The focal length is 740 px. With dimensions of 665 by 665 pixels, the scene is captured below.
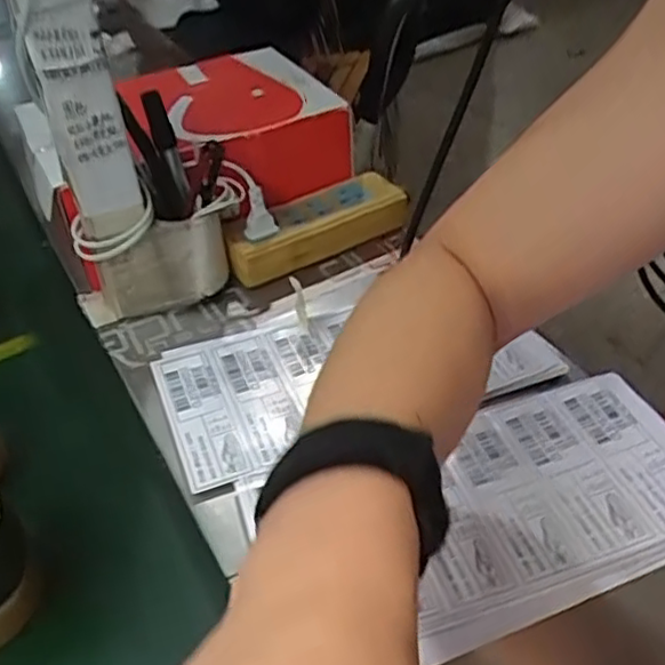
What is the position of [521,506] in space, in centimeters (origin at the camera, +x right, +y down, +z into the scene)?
(10.5, 9.7, 41.4)

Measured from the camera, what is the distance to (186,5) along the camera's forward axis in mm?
990

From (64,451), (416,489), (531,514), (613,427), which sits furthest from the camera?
(64,451)

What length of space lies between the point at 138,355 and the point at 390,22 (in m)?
0.615

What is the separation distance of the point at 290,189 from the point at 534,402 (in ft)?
0.879

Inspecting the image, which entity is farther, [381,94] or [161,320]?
[381,94]

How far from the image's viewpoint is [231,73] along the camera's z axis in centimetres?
70.3

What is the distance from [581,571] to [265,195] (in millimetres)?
365

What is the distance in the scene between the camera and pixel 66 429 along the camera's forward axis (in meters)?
0.556

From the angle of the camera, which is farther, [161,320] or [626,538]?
[161,320]

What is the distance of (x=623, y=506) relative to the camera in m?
0.407

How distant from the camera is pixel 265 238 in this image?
583mm

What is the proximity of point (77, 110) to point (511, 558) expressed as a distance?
367 mm

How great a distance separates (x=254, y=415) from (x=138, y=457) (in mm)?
142

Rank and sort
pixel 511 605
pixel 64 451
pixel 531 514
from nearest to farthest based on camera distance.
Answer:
pixel 511 605 < pixel 531 514 < pixel 64 451

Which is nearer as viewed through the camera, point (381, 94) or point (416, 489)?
point (416, 489)

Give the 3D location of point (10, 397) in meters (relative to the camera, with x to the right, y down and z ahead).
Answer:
(-0.239, 0.048, 0.551)

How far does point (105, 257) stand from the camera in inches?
20.75

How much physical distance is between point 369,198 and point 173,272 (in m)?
0.175

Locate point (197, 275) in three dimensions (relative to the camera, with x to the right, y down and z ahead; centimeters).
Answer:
(-10.1, -4.2, 55.5)

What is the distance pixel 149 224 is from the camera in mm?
528

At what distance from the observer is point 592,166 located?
29.4 cm

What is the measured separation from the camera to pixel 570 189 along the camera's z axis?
11.94 inches
